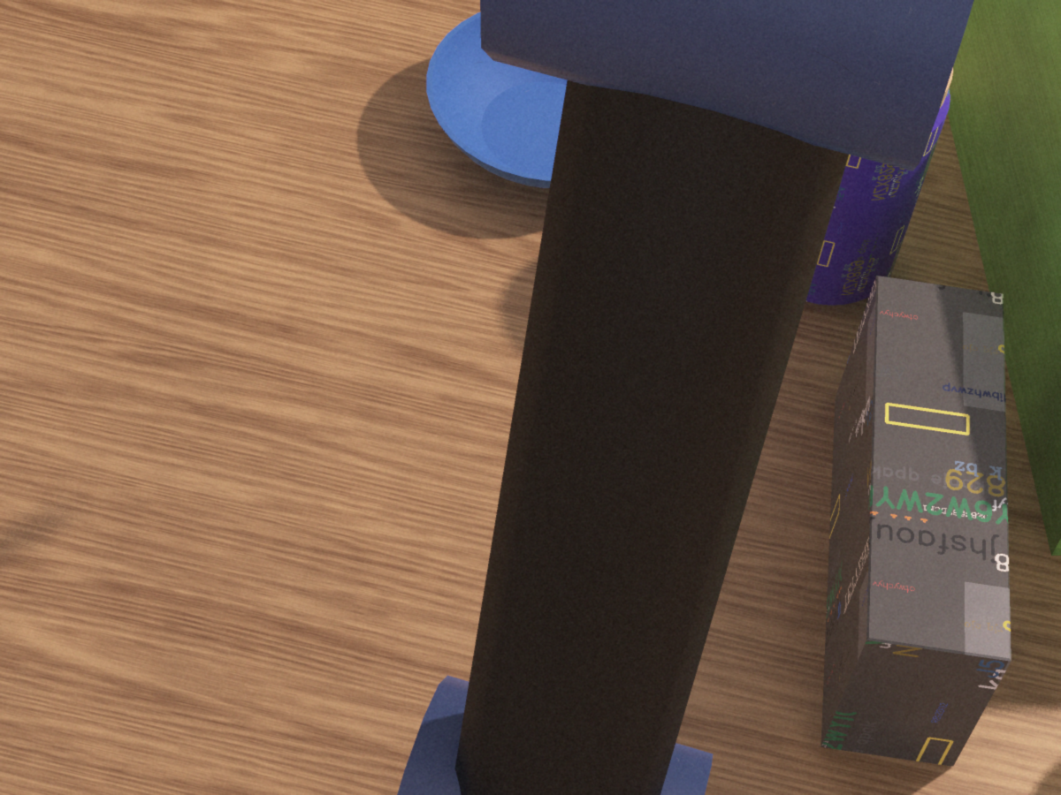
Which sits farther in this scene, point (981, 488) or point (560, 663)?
point (981, 488)

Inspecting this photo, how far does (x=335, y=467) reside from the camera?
0.959 metres

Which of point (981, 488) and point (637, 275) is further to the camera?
point (981, 488)

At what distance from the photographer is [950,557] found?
0.842 m

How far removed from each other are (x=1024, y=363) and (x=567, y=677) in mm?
475

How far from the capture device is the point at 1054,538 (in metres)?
0.958

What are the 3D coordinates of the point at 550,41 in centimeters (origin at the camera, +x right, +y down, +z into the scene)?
(0.4, -7.6, 43.8)

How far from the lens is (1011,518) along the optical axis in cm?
97.2

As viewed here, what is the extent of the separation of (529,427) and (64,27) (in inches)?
25.73

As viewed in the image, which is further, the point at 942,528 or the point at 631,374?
the point at 942,528

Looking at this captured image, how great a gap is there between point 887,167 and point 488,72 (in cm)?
25.0

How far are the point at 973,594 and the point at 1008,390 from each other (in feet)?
0.692

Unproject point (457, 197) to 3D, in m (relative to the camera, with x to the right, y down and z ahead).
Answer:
(-0.038, -0.103, 1.064)

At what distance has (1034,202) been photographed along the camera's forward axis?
3.238 ft

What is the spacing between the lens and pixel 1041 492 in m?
0.975

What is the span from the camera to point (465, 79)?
1093 mm

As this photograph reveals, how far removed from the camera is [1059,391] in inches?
37.48
